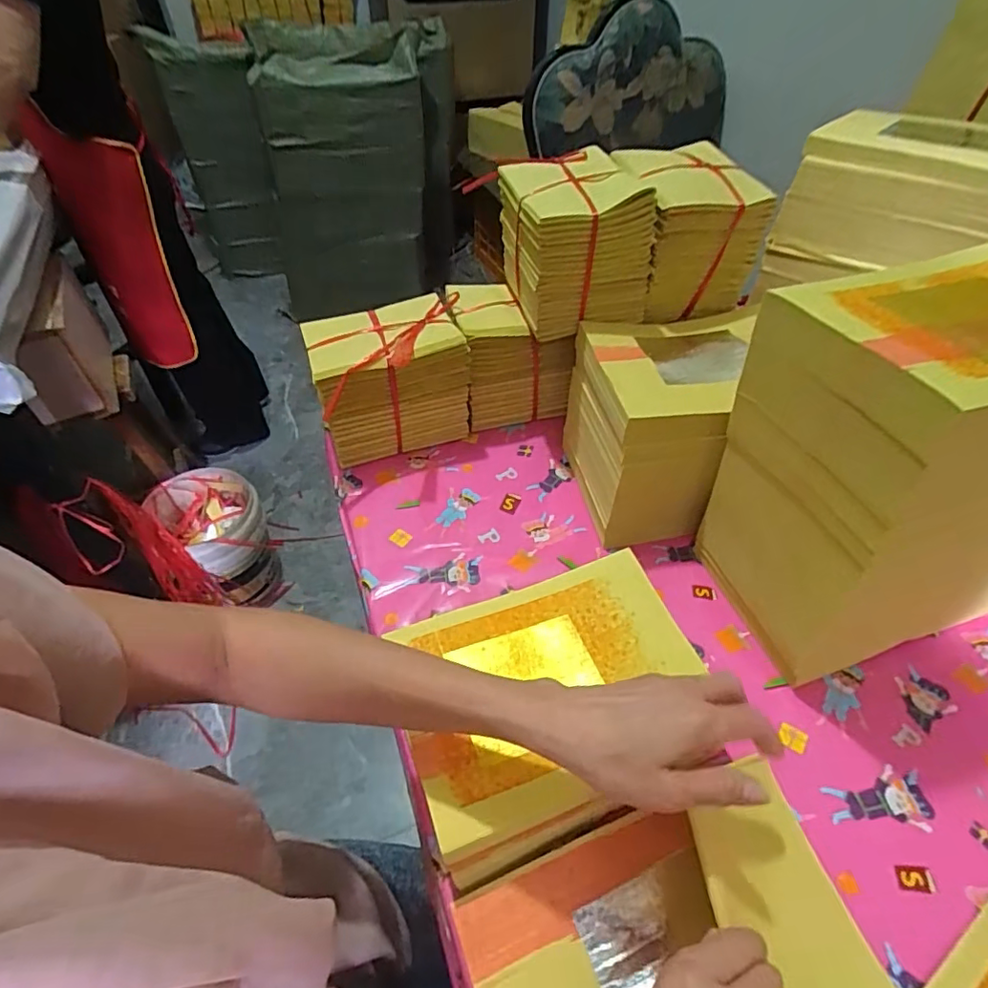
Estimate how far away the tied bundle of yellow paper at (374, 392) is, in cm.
65.1
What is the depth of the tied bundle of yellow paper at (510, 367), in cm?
68.6
